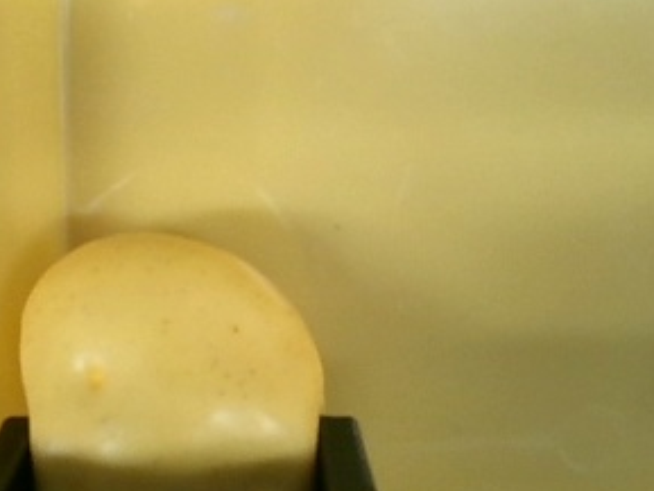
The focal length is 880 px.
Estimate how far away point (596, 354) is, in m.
0.19
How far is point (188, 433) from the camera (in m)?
0.13
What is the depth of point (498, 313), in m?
0.19
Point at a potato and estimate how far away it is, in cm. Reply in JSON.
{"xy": [173, 374], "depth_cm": 13.7}
